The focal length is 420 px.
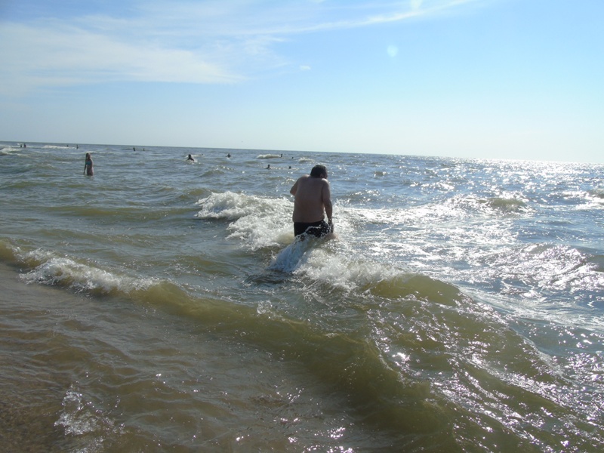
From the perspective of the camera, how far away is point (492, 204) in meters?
15.3

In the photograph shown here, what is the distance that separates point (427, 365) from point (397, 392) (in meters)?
0.51

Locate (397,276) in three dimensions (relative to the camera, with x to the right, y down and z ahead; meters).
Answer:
(1.29, 0.68, 5.62)

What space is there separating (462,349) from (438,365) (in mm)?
441

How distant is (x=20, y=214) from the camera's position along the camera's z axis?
10.6 meters

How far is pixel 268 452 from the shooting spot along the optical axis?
256 centimetres

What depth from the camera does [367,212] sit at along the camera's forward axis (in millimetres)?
12969

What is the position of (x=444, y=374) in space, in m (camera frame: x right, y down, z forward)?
(1.18, 1.22, 3.45)

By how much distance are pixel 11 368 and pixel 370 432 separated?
284 centimetres

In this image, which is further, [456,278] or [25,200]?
[25,200]

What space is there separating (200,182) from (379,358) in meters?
18.3

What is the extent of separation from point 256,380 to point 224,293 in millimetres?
2177

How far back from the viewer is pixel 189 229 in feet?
32.6

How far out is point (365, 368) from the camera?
3.52m

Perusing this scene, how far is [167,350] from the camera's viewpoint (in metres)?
3.78

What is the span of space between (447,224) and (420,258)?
416 centimetres

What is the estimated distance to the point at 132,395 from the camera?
10.0ft

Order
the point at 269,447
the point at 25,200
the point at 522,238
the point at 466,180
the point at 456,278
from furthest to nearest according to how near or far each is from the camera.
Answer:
1. the point at 466,180
2. the point at 25,200
3. the point at 522,238
4. the point at 456,278
5. the point at 269,447

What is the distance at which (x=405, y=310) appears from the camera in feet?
15.4

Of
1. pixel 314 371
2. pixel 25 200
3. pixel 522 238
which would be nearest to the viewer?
pixel 314 371

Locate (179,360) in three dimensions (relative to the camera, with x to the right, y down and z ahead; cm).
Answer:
(-106, 116, 360)

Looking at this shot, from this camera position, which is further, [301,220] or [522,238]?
[522,238]

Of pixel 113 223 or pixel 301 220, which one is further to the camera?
pixel 113 223
